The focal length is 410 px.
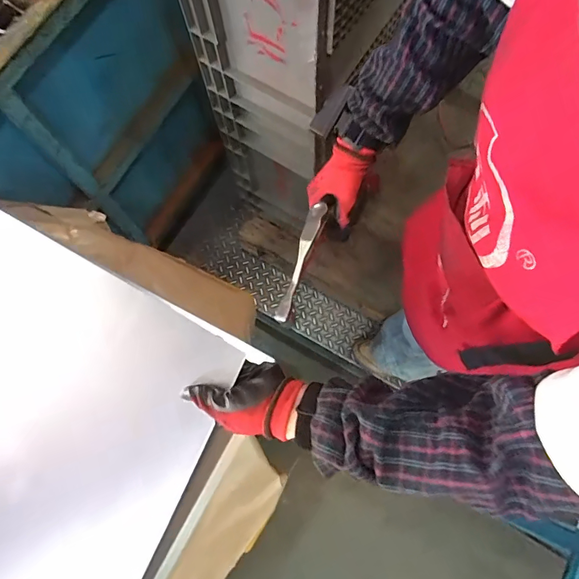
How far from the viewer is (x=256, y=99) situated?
0.77 m

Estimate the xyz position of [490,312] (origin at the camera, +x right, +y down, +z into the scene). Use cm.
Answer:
(23.0, 2.7, 47.0)

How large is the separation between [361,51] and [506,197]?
1.795 feet

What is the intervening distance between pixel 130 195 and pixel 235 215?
0.36 meters

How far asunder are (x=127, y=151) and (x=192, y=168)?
317mm

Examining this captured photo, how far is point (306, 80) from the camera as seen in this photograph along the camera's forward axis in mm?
657

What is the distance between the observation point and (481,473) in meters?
0.30

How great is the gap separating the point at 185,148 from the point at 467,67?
1.23 meters

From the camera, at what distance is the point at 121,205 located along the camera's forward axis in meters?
1.41

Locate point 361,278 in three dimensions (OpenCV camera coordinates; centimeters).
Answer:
(21.2, -3.1, 120.7)

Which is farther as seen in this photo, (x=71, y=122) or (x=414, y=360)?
(x=71, y=122)

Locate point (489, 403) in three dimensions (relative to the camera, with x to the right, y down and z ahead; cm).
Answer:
(16.8, 9.6, 34.6)

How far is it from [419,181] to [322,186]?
3.437ft

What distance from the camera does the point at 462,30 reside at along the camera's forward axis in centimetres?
40.7

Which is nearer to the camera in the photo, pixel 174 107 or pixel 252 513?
pixel 252 513

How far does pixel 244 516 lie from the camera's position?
79.3 cm

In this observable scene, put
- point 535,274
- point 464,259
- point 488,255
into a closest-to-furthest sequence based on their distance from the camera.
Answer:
point 535,274, point 488,255, point 464,259

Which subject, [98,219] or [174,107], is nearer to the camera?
[98,219]

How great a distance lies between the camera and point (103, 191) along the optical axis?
124.1 centimetres

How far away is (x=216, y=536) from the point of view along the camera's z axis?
0.76m

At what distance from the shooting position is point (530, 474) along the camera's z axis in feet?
0.94

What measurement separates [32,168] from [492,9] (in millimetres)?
1018

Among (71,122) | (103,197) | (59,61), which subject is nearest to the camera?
(59,61)
